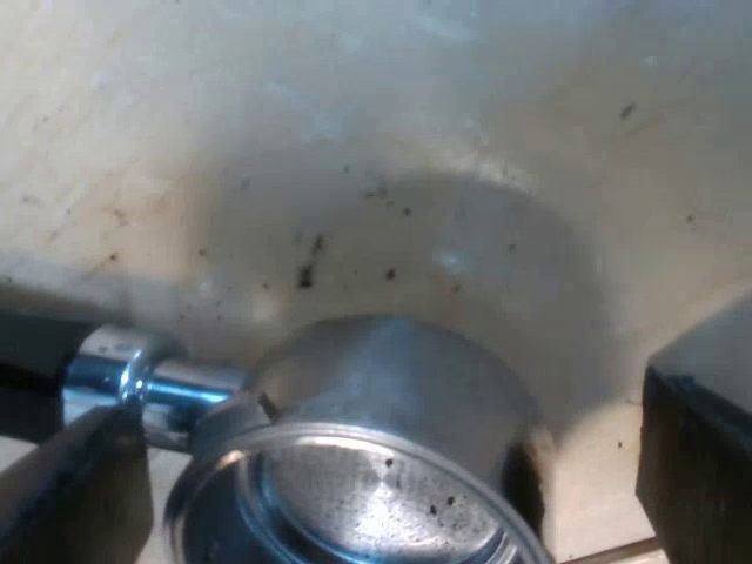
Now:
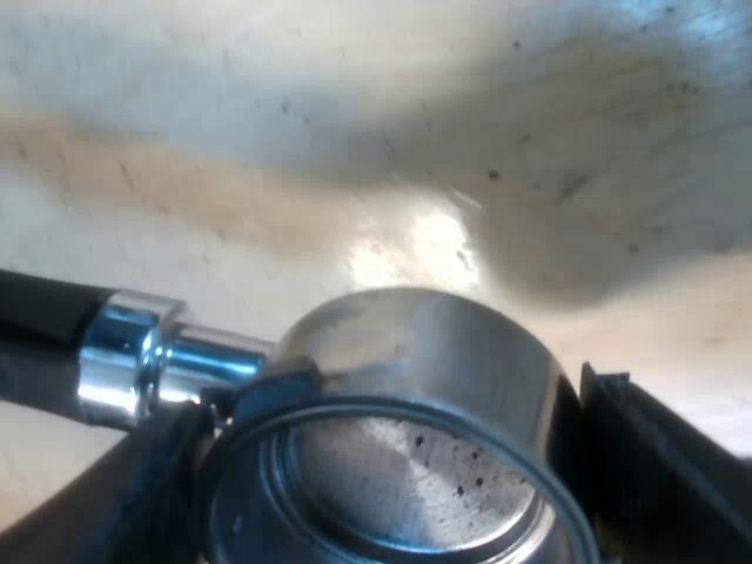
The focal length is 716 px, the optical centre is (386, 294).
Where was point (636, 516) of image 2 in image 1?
on the gripper
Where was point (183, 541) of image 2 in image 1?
on the gripper
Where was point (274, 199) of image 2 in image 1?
[163, 149]
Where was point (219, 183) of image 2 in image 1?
[83, 154]
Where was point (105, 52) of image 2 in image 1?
out of view
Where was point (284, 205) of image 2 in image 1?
[181, 153]
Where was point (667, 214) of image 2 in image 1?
out of view
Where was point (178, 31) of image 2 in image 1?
out of view
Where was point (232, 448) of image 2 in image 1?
on the gripper
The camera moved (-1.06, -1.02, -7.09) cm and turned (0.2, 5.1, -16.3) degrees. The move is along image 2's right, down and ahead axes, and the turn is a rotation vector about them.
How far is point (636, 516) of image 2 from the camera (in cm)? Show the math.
Same point in image 1: it moves with the camera, so can't triangulate
Estimated depth: about 9.5 cm
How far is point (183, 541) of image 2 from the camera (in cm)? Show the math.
Same point in image 1: it moves with the camera, so can't triangulate
Estimated depth: about 10.1 cm
